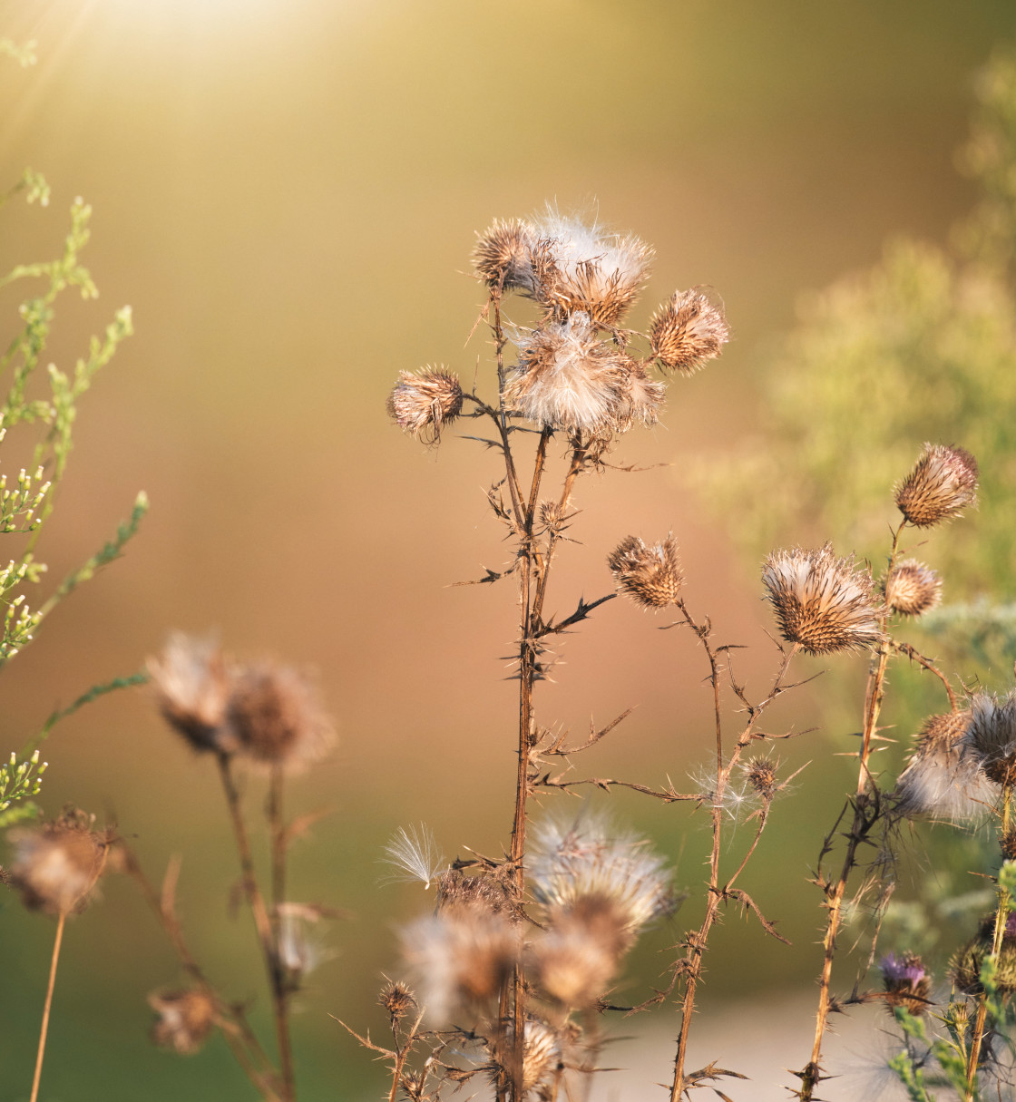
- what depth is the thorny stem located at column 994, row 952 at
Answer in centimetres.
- 46.8 cm
